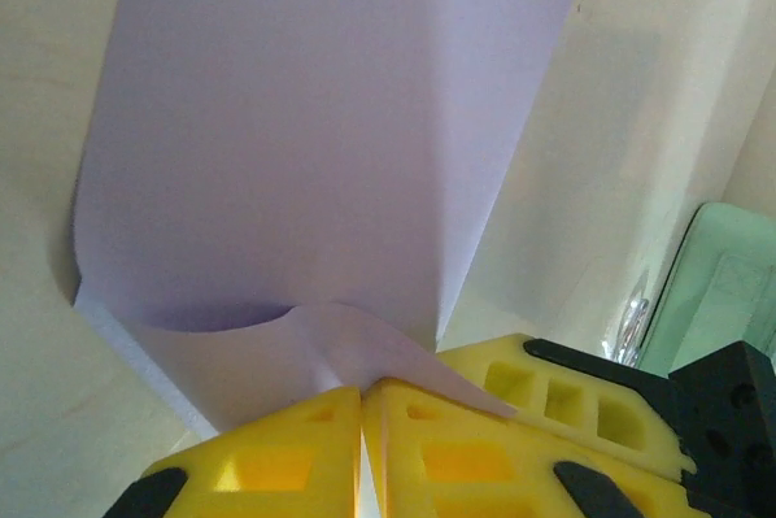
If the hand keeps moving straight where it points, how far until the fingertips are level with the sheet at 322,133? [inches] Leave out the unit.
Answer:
0.5
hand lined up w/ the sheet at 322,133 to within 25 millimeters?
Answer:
Nope
